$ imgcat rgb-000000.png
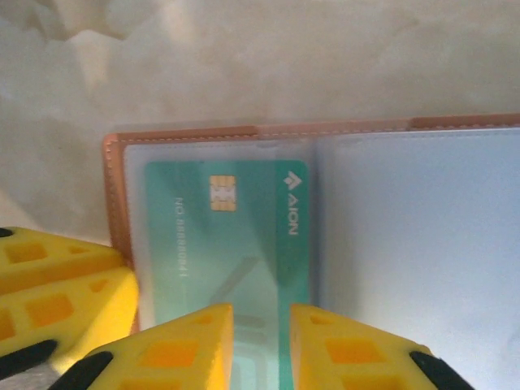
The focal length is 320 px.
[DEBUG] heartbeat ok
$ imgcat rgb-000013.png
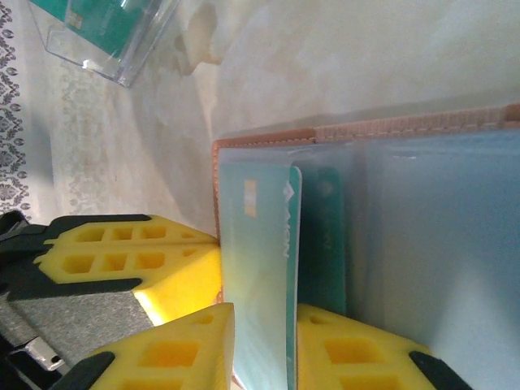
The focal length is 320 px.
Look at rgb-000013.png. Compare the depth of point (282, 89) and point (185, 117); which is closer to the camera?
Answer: Point (282, 89).
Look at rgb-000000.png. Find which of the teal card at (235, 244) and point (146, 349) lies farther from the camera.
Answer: The teal card at (235, 244).
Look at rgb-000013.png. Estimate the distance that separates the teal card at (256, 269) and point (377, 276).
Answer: 1.4 inches.
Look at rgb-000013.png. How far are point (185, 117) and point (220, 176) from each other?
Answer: 2.3 inches.
